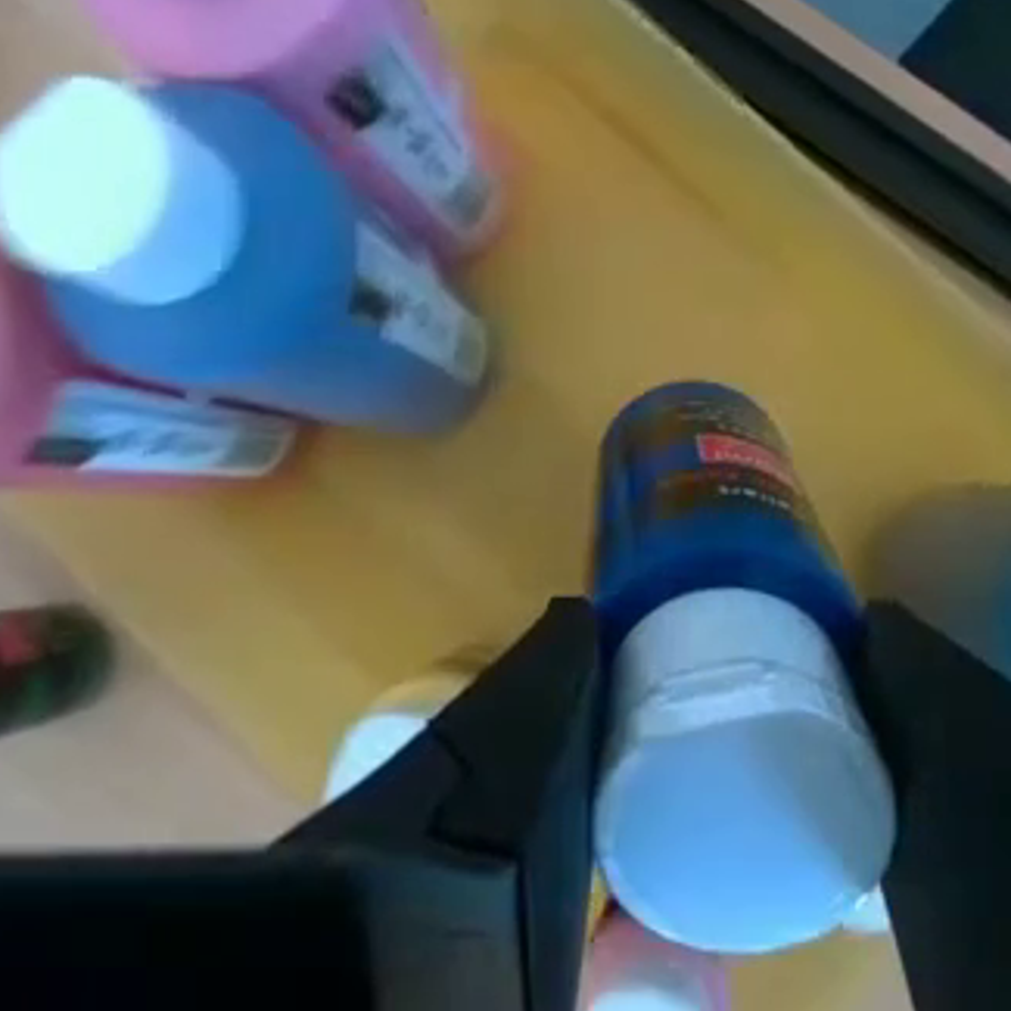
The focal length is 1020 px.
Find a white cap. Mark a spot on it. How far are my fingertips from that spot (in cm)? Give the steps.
Where the fingertips would meet: pixel (736, 649), depth ≈ 10.9 cm
White cap: pixel (720, 779), depth ≈ 8.3 cm
Ahead = object depth - fingertip depth = 8.3 - 10.9 = -2.6 cm
Right of the fingertips ≈ -0.4 cm
Down from the fingertips ≈ 0.6 cm
Straight-line distance = sqrt(ahead^2 + right^2 + down^2) = sqrt((-2.6)^2 + (-0.4)^2 + 0.6^2) = 2.7 cm
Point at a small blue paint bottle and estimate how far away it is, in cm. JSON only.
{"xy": [707, 530], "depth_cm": 10.7}
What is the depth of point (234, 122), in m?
0.160
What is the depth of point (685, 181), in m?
0.294
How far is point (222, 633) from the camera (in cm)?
30.0
